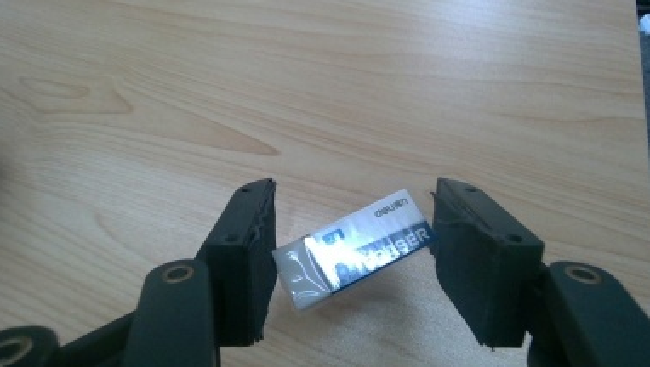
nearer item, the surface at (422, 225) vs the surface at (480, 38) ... the surface at (422, 225)
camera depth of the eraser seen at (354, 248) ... 92 millimeters
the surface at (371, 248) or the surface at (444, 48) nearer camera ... the surface at (371, 248)
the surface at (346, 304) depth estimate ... 128 millimeters
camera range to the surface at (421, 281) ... 132 millimeters
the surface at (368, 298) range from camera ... 129 millimeters
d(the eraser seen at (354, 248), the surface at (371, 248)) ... 4 millimeters
